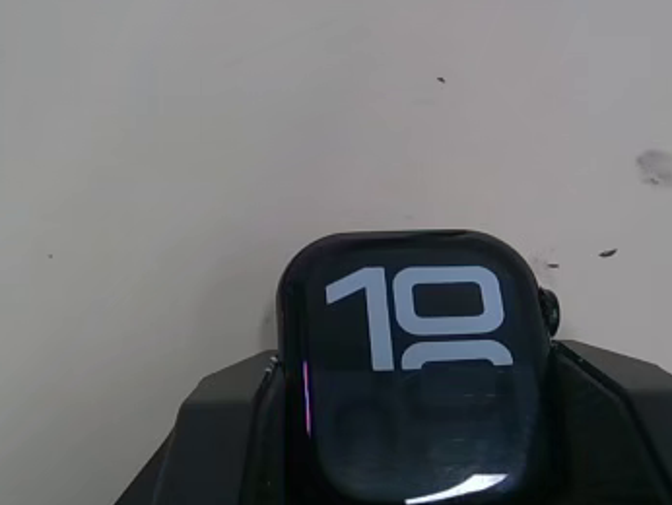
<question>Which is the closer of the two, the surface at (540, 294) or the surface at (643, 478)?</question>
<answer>That's the surface at (643, 478).</answer>
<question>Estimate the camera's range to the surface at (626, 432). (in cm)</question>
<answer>It's roughly 7.3 centimetres from the lens.</answer>
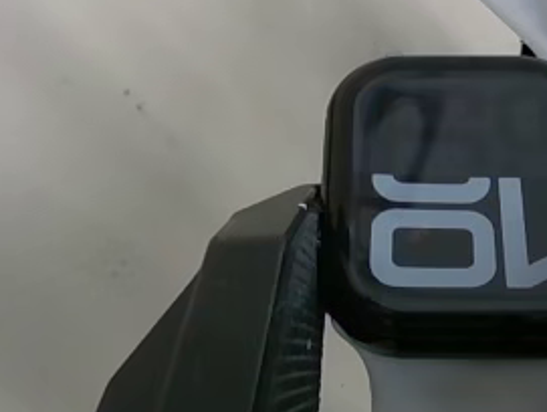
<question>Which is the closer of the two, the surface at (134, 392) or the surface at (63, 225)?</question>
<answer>That's the surface at (134, 392).</answer>
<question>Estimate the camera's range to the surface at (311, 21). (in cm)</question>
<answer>It's roughly 25.1 centimetres from the lens.</answer>
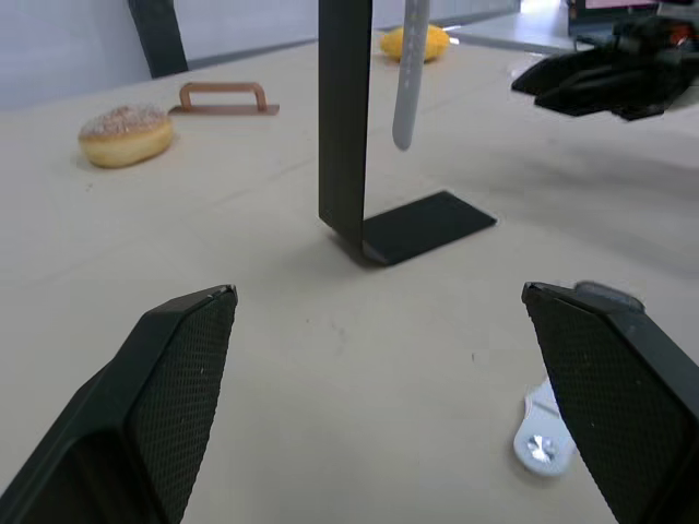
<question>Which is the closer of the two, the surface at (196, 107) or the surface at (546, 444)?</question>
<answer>That's the surface at (546, 444).</answer>
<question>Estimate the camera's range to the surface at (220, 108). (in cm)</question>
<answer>It's roughly 50.5 centimetres from the lens.</answer>
